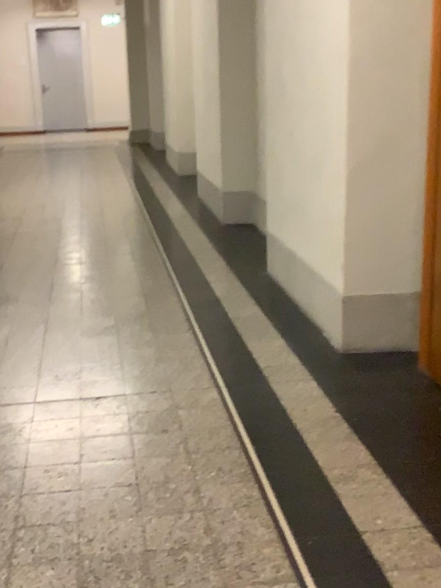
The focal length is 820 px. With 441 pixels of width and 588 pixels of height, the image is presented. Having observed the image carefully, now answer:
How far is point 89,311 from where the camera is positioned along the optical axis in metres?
4.64

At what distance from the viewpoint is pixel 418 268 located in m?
3.92

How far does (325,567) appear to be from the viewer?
2.34 metres

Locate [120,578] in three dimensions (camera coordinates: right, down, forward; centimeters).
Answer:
(-28, 80, 230)

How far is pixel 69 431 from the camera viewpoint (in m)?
3.20

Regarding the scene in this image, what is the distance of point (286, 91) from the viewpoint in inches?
180

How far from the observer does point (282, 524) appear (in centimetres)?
255

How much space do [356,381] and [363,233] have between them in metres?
0.69

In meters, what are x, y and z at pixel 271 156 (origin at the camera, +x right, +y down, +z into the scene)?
(0.30, -0.83, 4.94)

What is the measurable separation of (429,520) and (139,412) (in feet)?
4.20

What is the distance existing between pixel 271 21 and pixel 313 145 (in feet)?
2.85

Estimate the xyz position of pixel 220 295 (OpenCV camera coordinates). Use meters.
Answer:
(0.00, 0.01, 4.82)

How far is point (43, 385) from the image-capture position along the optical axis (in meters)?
3.65

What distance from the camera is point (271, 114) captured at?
16.0 feet

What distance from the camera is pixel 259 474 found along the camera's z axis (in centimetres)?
286
